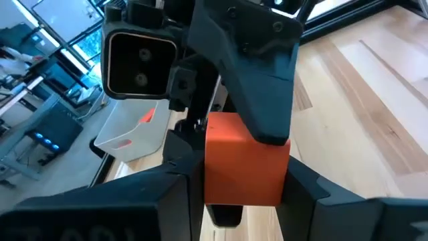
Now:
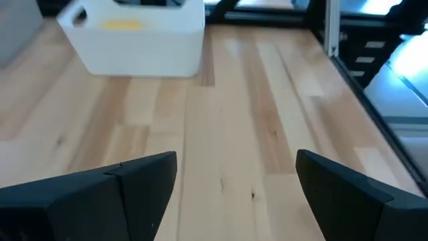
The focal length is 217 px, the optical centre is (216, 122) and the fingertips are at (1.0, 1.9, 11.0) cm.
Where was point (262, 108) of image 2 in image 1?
[368, 109]
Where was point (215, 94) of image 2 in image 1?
[315, 114]
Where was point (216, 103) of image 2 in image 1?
[319, 121]
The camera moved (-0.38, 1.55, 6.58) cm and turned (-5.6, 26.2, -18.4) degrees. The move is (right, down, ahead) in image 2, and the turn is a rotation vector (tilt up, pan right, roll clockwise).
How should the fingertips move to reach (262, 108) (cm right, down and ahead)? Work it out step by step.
Same point in image 1: (368, 109)
Lens distortion: small, but there's too little parallax to triangulate reliably
Depth by eye ≈ 32.5 cm
Right of the camera = (x - centre x) * depth / focal length = (262 - 216) * 32.5 / 217 = 6.9 cm
Down from the camera = (y - centre y) * depth / focal length = (108 - 122) * 32.5 / 217 = -2.1 cm
From the fingertips = (right, down, depth) - fingertips = (6.9, -2.1, 32.5) - (1.0, 1.9, 11.0) = (5.9, -4.0, 21.5) cm
If I closed now, would that point be between the fingertips? no
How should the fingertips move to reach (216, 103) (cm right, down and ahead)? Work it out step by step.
Same point in image 1: (319, 121)
Lens distortion: small
With the camera's turn undone = (319, 121) rotated by (5.6, -26.2, 18.4) degrees = (213, 115)
Disparity in y = 115 - 103 = 12 px
Pixels from centre = 115 - 122 = -7 px
Depth = (focal length * move down - pixels from centre * move ahead) / disparity = (217 * 1.55 - (-7) * 6.58) / 12 = (336.35 - (-46.06)) / 12 = 382.41 / 12 = 31.9 cm
Right of the camera = (x - centre x) * depth / focal length = (216 - 216) * 31.9 / 217 = 0.0 cm
Down from the camera = (y - centre y) * depth / focal length = (103 - 122) * 31.9 / 217 = -2.8 cm
From the fingertips = (right, down, depth) - fingertips = (0.0, -2.8, 31.9) - (1.0, 1.9, 11.0) = (-1.0, -4.7, 20.9) cm
If I closed now, would that point be between the fingertips? no
